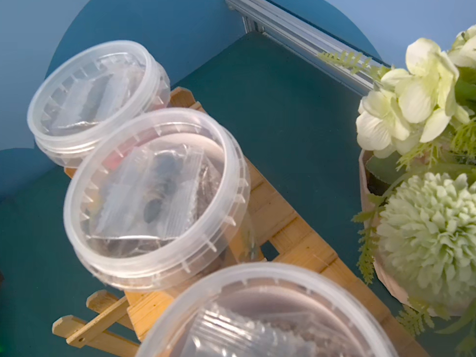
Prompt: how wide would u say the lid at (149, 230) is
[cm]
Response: Around 6.5 centimeters across.

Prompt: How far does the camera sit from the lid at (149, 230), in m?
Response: 0.114 meters, roughly.

